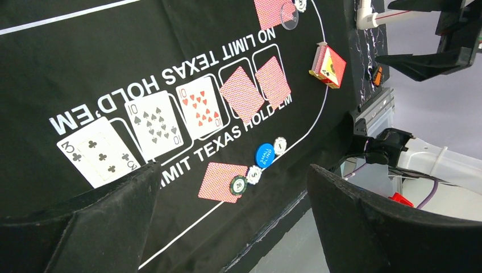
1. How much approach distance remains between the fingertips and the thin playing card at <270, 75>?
31.7 cm.
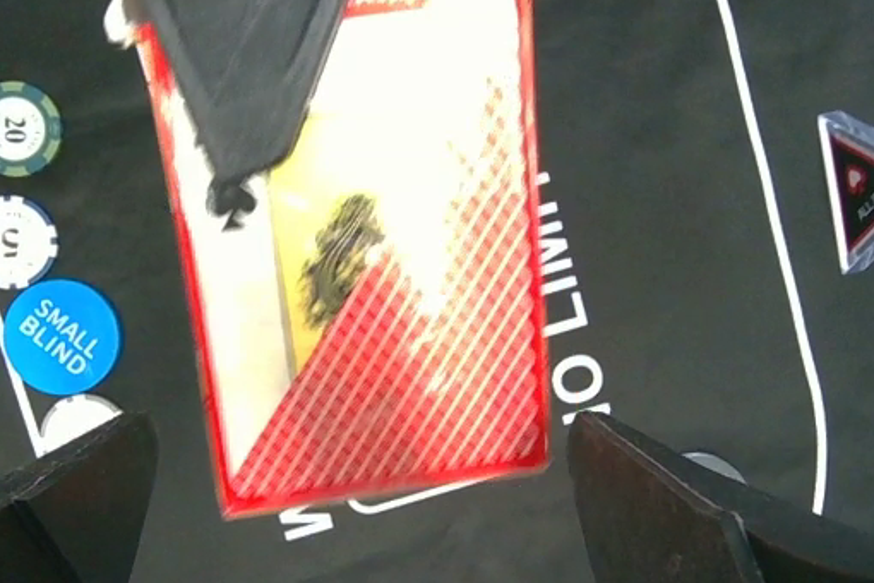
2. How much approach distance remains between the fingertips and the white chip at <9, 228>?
15.9 cm.
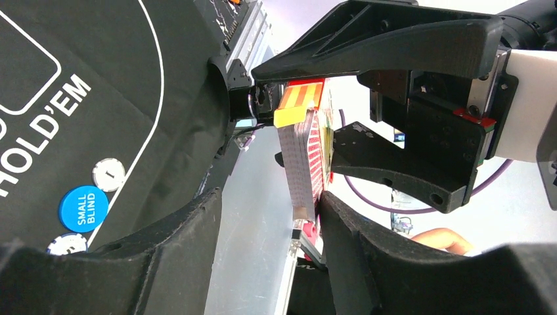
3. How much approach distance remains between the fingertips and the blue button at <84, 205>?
7.5 cm.
